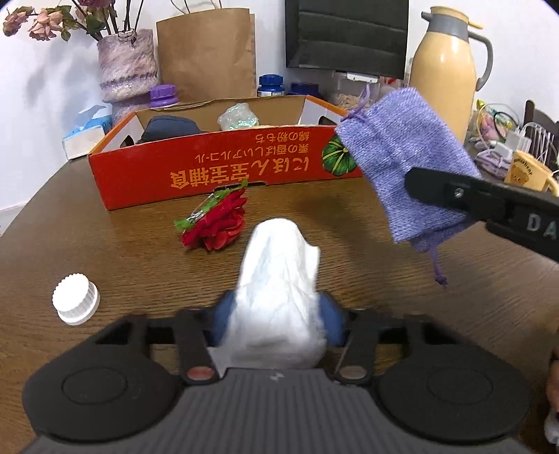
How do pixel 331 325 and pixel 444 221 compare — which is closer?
pixel 331 325

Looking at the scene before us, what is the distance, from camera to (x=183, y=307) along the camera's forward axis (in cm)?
16.5

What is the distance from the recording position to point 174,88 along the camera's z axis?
43.3 cm

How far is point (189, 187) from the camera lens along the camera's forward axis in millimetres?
268

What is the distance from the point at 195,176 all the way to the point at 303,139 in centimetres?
12.2

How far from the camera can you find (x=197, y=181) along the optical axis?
0.27 metres

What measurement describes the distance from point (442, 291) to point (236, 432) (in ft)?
0.64

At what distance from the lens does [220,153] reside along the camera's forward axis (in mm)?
253

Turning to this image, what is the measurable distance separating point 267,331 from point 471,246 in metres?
0.23

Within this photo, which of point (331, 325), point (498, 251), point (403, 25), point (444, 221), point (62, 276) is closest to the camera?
point (331, 325)

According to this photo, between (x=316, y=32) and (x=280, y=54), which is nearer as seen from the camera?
(x=316, y=32)

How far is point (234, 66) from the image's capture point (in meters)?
0.45

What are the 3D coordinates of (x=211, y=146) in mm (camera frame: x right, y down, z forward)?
(-66, -86, 245)

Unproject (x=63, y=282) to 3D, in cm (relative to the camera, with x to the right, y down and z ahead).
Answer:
(-16.7, 3.8, 14.9)

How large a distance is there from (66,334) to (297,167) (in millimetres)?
278

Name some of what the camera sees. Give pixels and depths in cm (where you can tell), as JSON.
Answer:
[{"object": "white paper wad", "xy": [279, 251], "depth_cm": 14.9}, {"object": "yellow mug", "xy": [527, 174]}, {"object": "purple bag", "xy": [401, 157], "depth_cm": 14.0}]

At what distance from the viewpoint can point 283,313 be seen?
117 mm

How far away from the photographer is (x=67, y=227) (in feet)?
0.76
